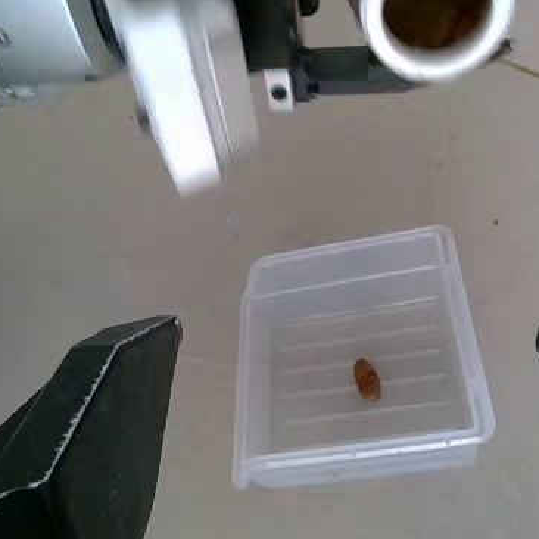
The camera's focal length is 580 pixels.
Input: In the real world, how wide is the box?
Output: A grasp on the box requires a jaw opening of about 11.0 centimeters.
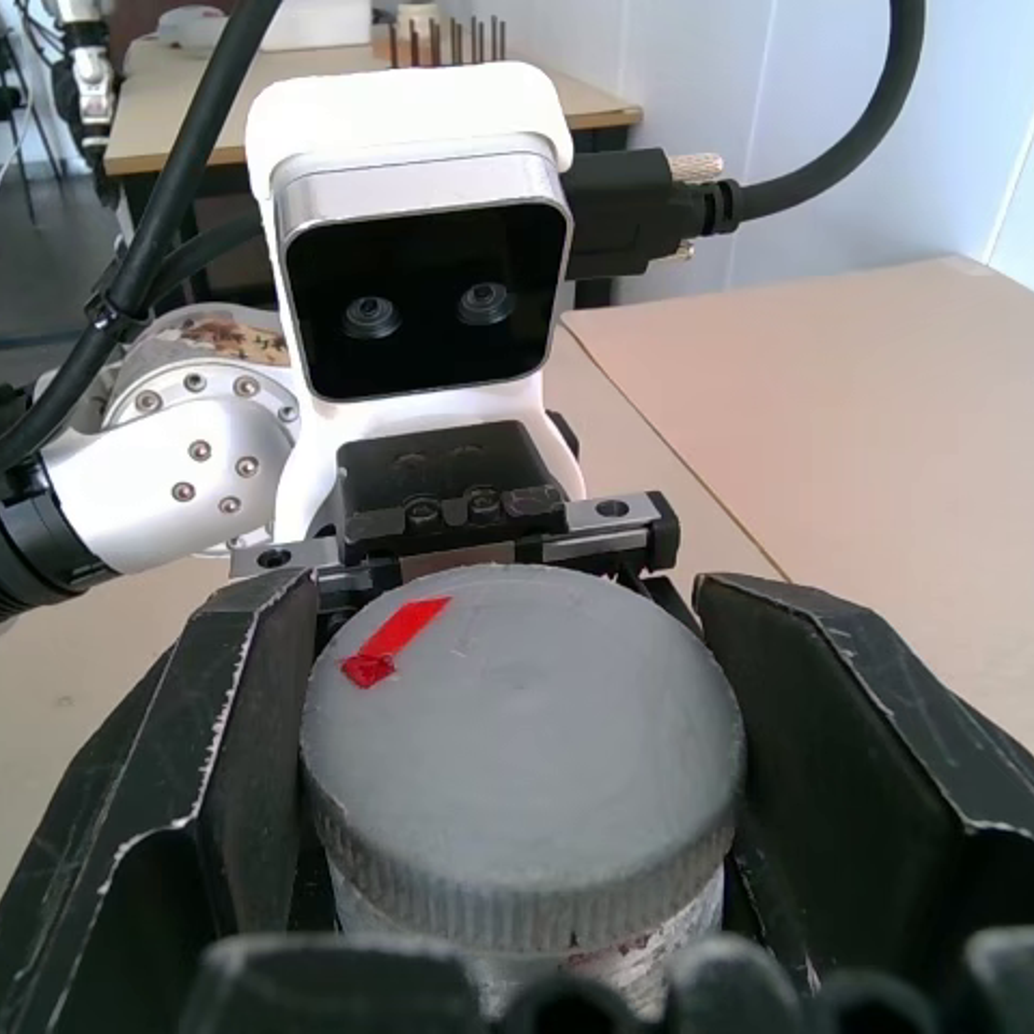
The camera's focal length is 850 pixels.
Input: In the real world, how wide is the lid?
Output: A grasp on the lid requires a jaw opening of about 4.3 centimeters.
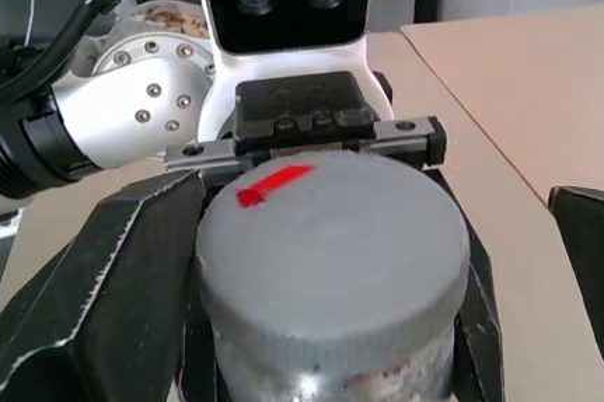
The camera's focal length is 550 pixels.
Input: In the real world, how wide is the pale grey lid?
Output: A grasp on the pale grey lid requires a jaw opening of about 4.3 centimeters.
